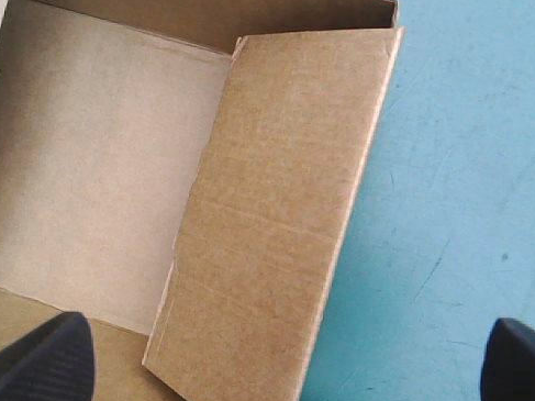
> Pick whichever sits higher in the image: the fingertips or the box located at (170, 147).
the box located at (170, 147)
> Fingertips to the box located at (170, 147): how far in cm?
23.2
